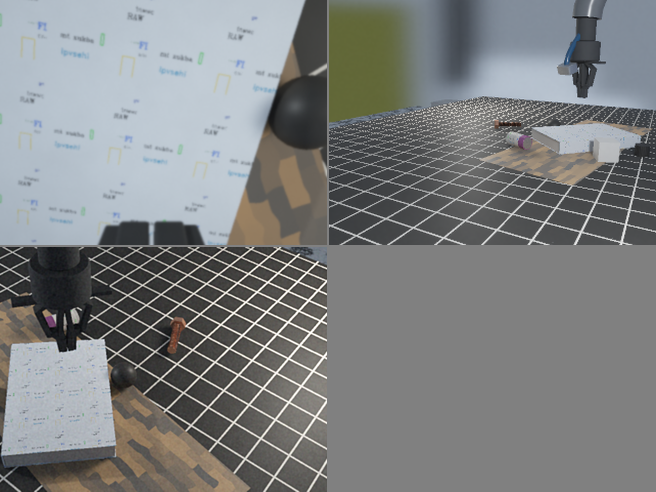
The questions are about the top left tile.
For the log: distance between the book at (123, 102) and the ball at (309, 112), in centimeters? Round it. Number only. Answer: 10
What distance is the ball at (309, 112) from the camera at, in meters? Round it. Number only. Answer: 0.14
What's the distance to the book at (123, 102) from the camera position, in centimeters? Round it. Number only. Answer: 15
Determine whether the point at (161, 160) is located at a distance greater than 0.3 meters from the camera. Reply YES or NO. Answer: NO
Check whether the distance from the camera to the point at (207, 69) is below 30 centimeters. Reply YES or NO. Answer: YES
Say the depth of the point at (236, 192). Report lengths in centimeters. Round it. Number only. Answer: 17
